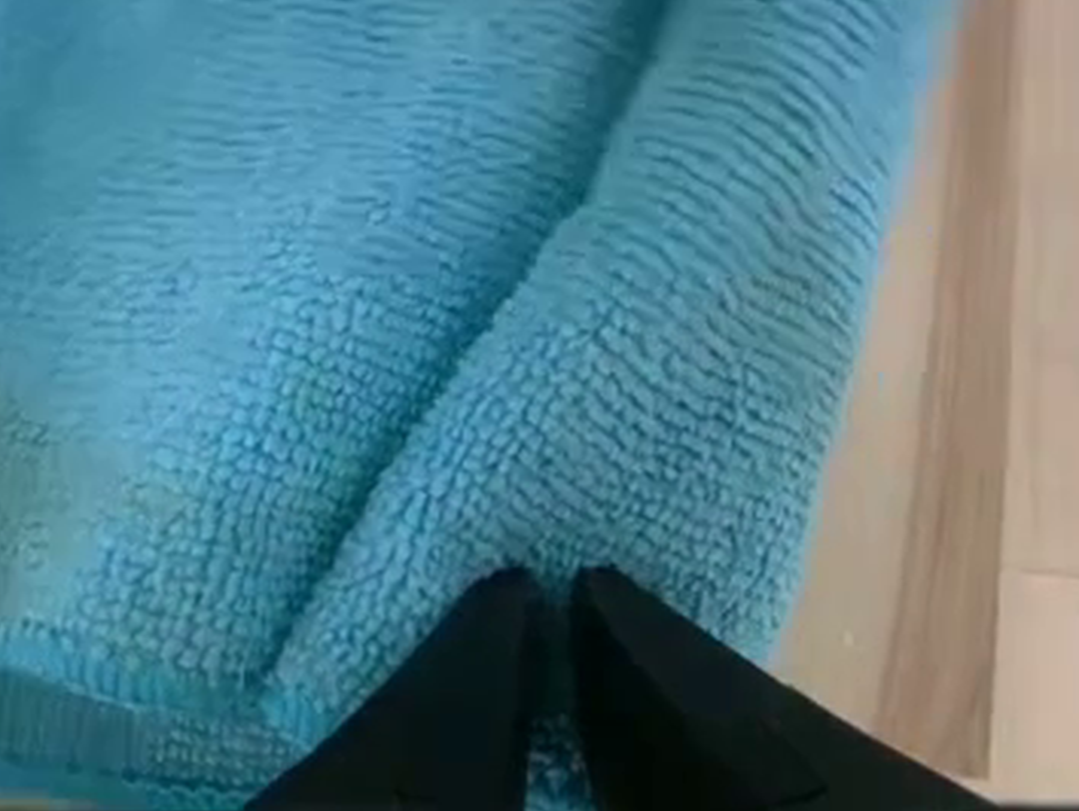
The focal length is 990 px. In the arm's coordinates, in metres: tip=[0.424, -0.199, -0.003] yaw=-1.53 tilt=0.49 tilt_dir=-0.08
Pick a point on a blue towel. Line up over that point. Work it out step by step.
Blue towel: pixel (278, 260)
Going straight down, the gripper lands at: (532, 613)
Gap right in the image ≈ -0.029 m
Gap up in the image ≈ 0.041 m
Image right, in the arm's axes = (cos(yaw), sin(yaw)) = (cos(-1.53), sin(-1.53)) = (0.041, -0.999)
Image up, in the arm's axes = (-sin(yaw), cos(yaw)) = (0.999, 0.041)
Move = gap right × image right + gap up × image up = -0.029 × (0.041, -0.999) + 0.041 × (0.999, 0.041) = (0.040, 0.031) m
New position = tip + move = (0.424, -0.199) + (0.040, 0.031) = (0.464, -0.168) m
Length of the move = √(0.040² + 0.031²) = 0.051 m
Lined up before the move (within 0.02 m)? 0.051 ≥ 0.02, so no
